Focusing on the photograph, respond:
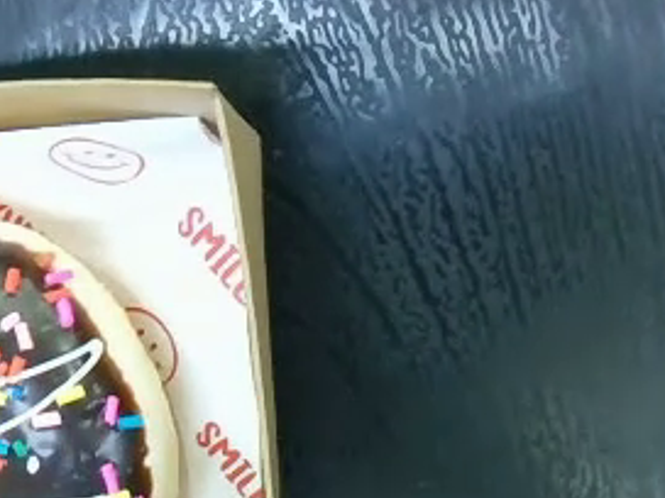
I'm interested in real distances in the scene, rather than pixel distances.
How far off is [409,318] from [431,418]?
0.97 inches

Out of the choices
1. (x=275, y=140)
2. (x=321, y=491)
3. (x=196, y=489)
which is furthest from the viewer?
(x=321, y=491)

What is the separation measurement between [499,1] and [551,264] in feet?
0.183

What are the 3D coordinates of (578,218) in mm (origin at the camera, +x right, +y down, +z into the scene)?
(51, -7, 181)

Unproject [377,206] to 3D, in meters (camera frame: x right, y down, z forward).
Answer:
(0.009, -0.009, 0.184)

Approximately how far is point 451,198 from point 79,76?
0.082 m

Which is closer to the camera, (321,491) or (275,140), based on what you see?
(275,140)

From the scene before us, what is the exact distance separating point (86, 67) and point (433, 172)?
0.249ft

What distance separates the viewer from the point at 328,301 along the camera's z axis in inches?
7.50

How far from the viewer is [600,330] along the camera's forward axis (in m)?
0.188

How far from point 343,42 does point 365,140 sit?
20 millimetres

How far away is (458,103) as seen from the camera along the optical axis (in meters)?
0.177

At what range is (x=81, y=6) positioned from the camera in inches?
6.98

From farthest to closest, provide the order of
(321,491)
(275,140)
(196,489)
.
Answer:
(321,491) → (275,140) → (196,489)

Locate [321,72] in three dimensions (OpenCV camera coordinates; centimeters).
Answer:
(-0.2, -3.6, 17.8)

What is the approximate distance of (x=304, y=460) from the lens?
202 mm

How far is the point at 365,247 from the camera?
0.613ft

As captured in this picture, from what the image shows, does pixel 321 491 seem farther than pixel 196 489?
Yes

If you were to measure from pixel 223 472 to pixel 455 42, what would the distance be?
9.5 centimetres

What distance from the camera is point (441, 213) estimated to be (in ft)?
0.602

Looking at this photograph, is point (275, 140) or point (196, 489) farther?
point (275, 140)

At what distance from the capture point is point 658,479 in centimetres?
19.7

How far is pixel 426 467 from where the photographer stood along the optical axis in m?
0.200
